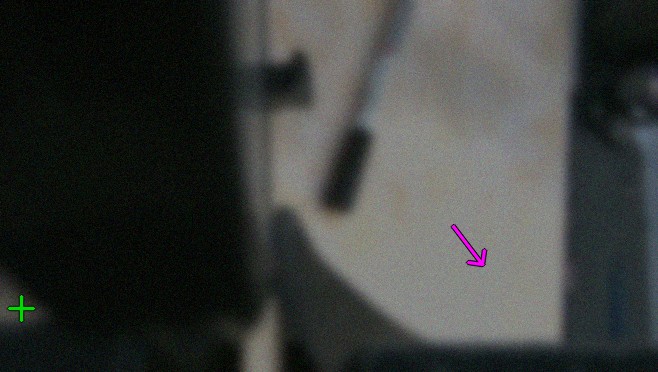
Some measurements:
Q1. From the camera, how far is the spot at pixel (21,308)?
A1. About 0.166 m.

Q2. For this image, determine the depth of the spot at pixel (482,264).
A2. About 0.341 m.

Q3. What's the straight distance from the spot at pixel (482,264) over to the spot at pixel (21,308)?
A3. About 0.246 m.

